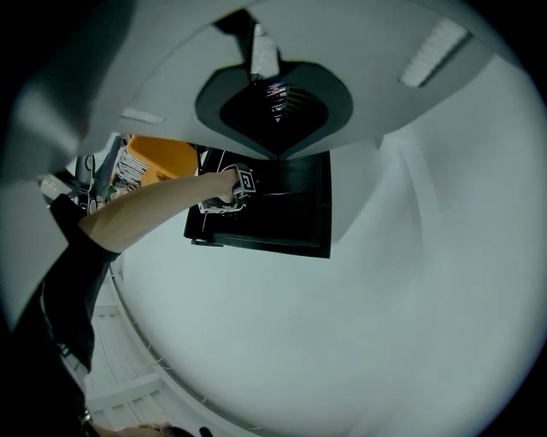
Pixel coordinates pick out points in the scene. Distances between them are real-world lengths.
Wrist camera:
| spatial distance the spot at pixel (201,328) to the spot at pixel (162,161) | 56.0 in |
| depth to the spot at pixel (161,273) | 40.7 in |
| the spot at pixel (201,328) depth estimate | 29.0 in |
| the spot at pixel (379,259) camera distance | 19.3 in |
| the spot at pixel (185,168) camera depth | 42.3 in |
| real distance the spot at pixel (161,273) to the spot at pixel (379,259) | 70.1 in |
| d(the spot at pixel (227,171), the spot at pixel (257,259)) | 21.3 in |
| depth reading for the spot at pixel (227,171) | 11.3 in |
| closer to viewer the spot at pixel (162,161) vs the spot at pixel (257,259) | the spot at pixel (257,259) |
